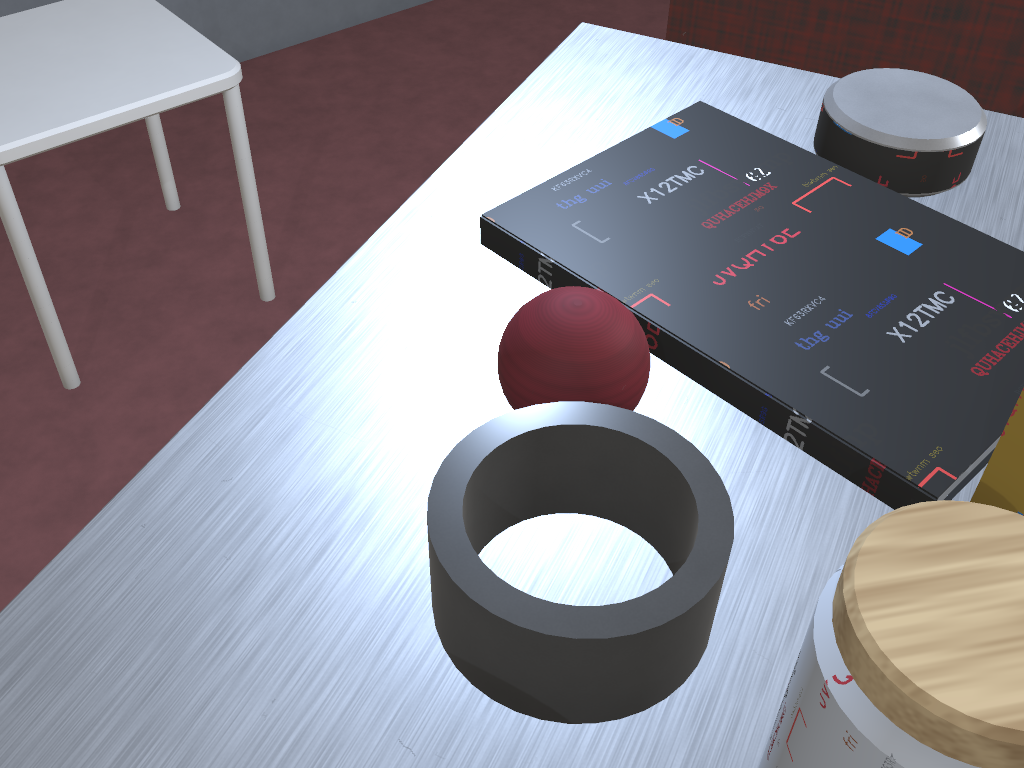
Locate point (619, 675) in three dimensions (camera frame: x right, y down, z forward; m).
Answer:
(0.033, 0.088, 0.325)

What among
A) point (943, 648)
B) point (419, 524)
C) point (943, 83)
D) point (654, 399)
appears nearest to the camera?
point (943, 648)

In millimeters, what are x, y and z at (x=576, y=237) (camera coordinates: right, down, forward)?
(31, -69, 507)

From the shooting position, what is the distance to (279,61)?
105.88 inches

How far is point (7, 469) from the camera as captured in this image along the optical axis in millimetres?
1679

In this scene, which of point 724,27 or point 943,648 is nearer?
point 943,648

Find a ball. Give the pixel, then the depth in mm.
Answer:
(573,351), 393 mm

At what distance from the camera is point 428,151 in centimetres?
238.8

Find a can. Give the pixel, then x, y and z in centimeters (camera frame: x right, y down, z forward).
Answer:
[901,130], at (20.0, -13.0, 55.0)

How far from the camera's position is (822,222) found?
20.47 inches

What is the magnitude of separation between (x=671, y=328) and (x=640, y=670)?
0.577 feet

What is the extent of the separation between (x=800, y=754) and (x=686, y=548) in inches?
4.36

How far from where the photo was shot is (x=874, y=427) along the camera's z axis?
0.42 meters

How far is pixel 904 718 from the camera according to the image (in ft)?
0.73

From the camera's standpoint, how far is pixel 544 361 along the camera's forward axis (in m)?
0.40

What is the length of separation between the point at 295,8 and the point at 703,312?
249.4cm

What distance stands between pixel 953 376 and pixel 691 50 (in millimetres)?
333

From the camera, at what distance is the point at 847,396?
1.413 ft

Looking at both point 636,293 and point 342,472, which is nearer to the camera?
point 342,472
